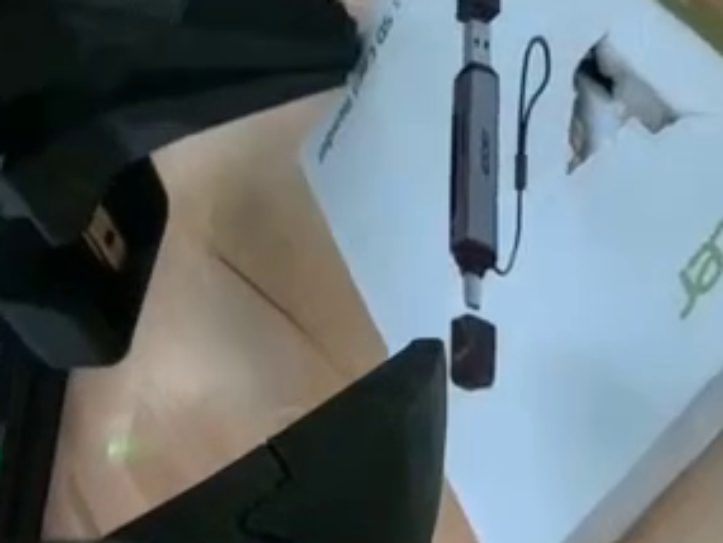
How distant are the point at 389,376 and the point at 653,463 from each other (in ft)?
0.124

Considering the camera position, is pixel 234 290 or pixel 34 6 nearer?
pixel 34 6

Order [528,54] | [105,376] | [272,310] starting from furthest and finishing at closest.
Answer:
[105,376], [272,310], [528,54]

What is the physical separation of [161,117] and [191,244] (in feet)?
0.303

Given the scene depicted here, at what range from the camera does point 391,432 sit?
8.1 centimetres

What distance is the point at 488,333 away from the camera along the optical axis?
0.125m

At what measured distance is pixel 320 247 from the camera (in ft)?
0.654

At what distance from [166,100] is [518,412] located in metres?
0.096

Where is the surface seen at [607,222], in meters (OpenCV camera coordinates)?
(0.033, -0.007, 0.108)

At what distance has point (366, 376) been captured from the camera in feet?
0.311

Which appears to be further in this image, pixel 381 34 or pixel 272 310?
pixel 272 310

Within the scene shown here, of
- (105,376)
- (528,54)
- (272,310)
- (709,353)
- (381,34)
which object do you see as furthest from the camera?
(105,376)

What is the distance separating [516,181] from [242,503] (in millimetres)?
72

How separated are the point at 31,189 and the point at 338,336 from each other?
2.71 inches

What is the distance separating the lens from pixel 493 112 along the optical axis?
128mm

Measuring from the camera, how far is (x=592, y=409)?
0.355 feet

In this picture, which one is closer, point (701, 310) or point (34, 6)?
point (701, 310)

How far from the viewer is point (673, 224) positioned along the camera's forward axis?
0.321 feet

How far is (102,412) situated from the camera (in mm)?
326

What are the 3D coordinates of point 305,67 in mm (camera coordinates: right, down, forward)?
(-10, -41, 168)

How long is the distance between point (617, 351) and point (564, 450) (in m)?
0.017

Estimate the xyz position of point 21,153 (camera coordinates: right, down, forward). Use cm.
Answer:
(-6.5, -2.3, 17.7)

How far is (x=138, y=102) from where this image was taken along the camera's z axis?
0.561 feet
